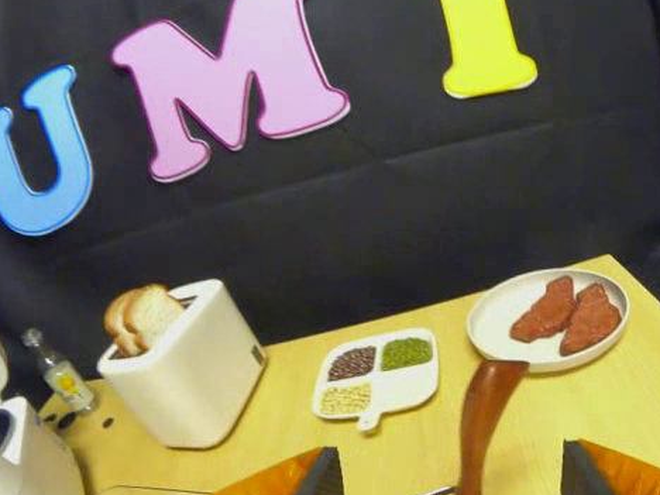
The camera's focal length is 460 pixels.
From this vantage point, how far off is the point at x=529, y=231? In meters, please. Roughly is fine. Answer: 0.76 m
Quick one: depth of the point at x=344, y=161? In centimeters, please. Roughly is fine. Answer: 72 cm
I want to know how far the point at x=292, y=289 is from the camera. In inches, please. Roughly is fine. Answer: 32 in
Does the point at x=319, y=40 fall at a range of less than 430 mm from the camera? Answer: no
